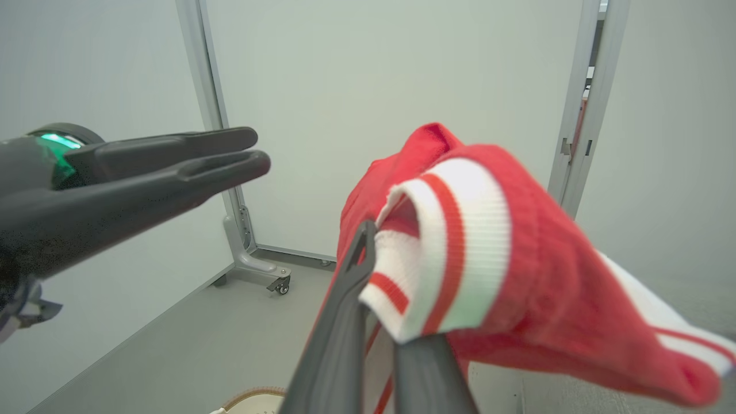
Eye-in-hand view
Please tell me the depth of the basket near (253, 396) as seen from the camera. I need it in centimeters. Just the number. 46.8
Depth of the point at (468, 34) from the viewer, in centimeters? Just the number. 62.5
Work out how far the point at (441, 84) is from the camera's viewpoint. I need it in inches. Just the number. 26.8
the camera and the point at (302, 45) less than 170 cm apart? Yes.
